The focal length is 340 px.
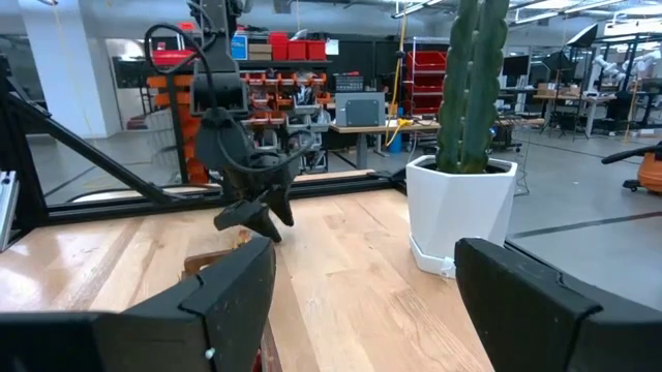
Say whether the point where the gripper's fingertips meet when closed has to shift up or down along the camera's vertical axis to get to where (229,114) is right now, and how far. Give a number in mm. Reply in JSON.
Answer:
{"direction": "up", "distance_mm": 114}

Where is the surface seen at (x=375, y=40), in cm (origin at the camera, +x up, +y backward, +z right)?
(202.1, -457.0, 59.4)

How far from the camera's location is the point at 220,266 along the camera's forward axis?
0.259ft

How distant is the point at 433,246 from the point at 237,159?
0.278m

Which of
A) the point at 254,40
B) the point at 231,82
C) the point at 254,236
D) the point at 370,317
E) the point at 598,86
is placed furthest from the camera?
the point at 598,86

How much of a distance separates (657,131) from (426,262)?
5964mm

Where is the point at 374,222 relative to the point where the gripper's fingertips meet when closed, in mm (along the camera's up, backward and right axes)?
(-46, -500, 66)

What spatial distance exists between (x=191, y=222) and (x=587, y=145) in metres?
6.181

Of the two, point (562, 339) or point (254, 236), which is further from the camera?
point (254, 236)

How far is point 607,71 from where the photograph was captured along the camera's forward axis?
462.9 cm

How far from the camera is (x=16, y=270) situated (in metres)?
0.460

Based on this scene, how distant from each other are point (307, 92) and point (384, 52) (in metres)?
2.786

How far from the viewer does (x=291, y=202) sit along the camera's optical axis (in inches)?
28.14

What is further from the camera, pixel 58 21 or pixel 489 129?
pixel 58 21

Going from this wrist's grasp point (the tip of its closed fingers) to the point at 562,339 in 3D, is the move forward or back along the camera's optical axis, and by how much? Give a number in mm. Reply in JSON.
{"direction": "back", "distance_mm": 47}

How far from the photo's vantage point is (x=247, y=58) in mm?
2082

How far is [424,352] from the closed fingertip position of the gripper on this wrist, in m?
0.263

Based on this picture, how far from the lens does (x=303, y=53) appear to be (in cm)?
216.0

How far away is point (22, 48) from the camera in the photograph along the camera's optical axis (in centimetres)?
410.6

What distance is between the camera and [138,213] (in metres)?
0.642

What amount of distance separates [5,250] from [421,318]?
0.629 meters

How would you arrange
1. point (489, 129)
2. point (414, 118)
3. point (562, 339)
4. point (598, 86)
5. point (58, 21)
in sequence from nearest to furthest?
point (562, 339) → point (489, 129) → point (414, 118) → point (58, 21) → point (598, 86)

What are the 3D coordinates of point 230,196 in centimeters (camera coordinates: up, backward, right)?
(-1.9, -67.9, -20.9)

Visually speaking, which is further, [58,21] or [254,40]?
[58,21]

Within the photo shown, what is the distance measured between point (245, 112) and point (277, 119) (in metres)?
1.842

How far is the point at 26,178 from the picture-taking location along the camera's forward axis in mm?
563

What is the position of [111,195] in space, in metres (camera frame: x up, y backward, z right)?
(-0.017, -0.704, -0.472)
